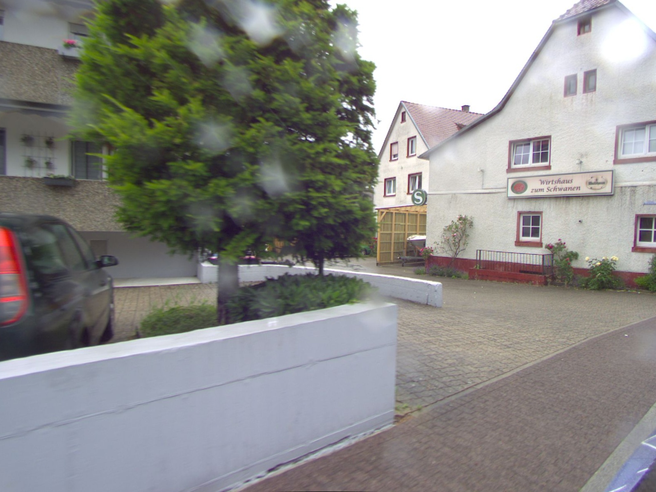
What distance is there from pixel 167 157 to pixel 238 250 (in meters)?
0.84

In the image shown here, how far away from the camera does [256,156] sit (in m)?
2.82

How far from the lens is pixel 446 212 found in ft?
60.3

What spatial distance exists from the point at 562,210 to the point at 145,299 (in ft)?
46.2

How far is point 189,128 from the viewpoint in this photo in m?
2.63

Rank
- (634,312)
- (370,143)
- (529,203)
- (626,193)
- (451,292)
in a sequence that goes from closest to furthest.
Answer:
(370,143)
(634,312)
(451,292)
(626,193)
(529,203)

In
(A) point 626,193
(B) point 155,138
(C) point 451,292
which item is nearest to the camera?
(B) point 155,138

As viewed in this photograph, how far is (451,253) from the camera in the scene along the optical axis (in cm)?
1818

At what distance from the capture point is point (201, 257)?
8.90ft

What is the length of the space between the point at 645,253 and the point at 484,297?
652cm

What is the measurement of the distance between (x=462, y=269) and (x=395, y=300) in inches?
396

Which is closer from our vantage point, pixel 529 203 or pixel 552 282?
pixel 552 282

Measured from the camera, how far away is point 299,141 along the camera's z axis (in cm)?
296

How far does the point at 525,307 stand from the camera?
28.7 feet

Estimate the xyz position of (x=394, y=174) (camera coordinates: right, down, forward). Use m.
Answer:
(5.05, -5.27, 31.02)

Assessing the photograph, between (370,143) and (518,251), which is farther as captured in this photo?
(518,251)

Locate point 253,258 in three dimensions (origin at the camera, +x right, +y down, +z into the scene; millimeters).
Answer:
(-685, 111, 3739)

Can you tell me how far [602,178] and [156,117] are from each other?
1520 centimetres

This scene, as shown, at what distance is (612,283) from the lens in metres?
13.3

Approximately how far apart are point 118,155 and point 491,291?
39.4ft

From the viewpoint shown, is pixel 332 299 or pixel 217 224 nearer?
pixel 217 224

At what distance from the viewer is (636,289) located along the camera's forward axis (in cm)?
1276

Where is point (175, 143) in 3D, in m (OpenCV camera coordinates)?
(-1.01, -0.65, 2.68)
